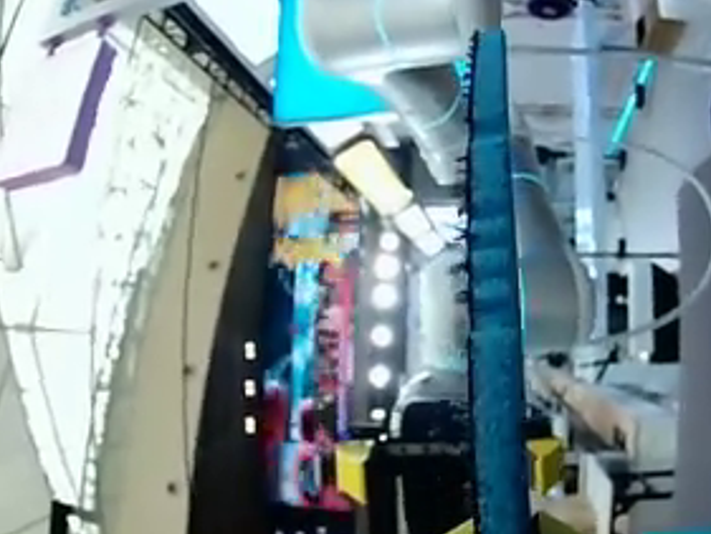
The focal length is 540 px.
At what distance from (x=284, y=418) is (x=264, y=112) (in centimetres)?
375.4

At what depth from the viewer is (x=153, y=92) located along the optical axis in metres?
5.18

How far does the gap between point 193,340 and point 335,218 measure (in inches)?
90.09

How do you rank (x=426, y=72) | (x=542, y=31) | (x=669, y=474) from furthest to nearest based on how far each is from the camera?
(x=542, y=31) → (x=669, y=474) → (x=426, y=72)

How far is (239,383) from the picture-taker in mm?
6306

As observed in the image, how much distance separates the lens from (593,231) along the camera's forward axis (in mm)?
2417

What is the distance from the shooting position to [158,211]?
5603mm

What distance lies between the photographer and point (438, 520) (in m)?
0.34

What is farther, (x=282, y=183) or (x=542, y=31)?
(x=282, y=183)

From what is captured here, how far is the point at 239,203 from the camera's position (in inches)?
258.28

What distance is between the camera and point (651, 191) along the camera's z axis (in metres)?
3.72

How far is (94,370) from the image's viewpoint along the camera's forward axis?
4.95 metres

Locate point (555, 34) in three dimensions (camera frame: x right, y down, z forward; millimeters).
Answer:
(1389, -1795, 3571)

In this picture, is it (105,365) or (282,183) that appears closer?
(105,365)

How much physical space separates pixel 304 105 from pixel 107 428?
15.536ft

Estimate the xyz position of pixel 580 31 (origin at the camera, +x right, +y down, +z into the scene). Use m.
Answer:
(1.076, -1.249, 2.402)

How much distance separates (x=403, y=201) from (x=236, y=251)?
6.969 ft

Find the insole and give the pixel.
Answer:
(494, 347)
